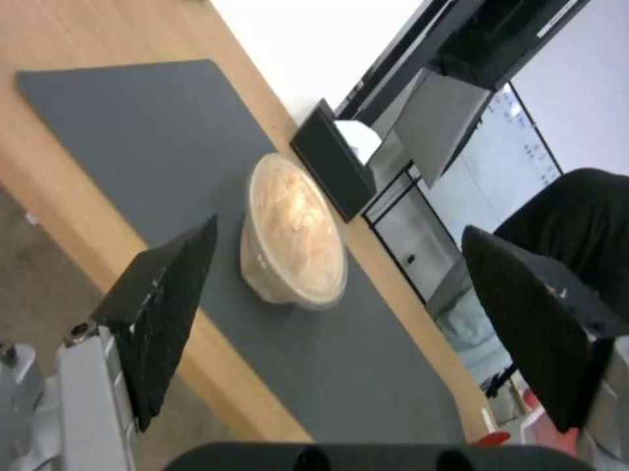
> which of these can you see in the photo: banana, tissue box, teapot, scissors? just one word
tissue
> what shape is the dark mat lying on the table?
it's a flat rectangle with rounded corners.
> Taking depth into account, what's the distance between the surface at (352, 158) and the bowl at (293, 236) in centimeters?
32.5 centimetres.
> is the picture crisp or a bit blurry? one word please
blurry
